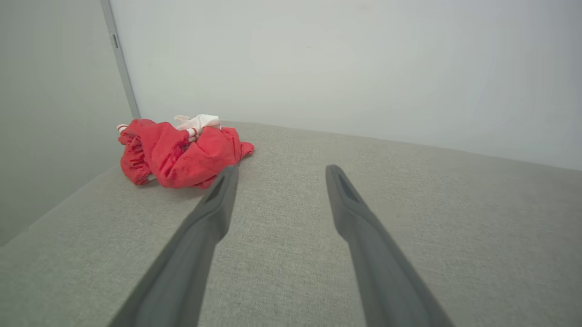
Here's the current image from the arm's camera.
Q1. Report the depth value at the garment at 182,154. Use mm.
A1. approx. 280 millimeters

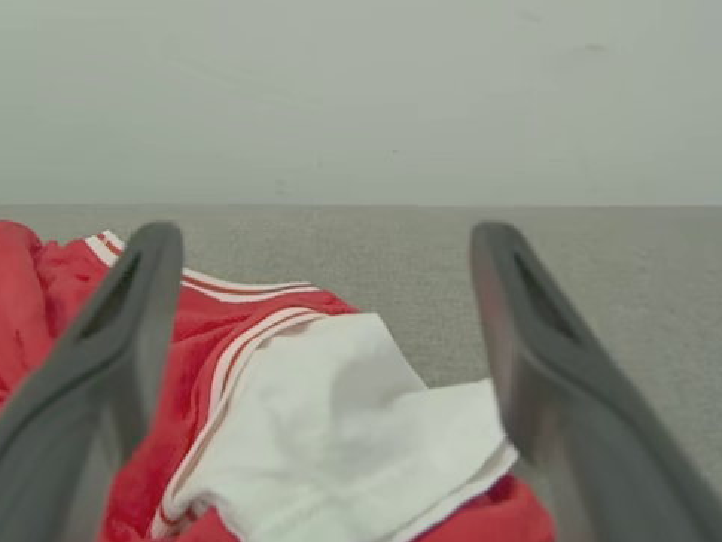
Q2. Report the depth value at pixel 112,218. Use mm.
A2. approx. 496 millimeters

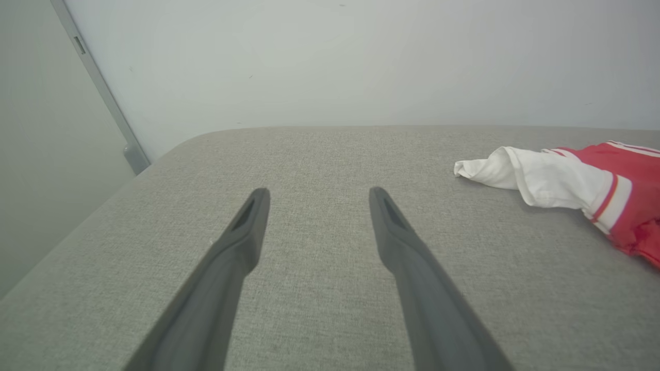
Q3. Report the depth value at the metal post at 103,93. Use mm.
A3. approx. 622 millimeters

